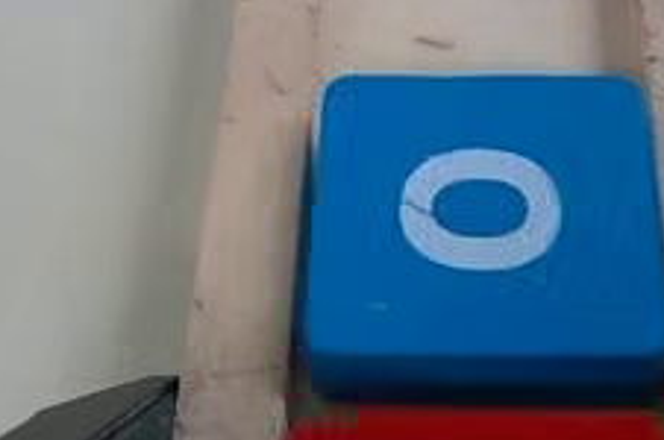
Tell me if the blue block is wider than 1.9 centimetres. Yes or no?

Yes.

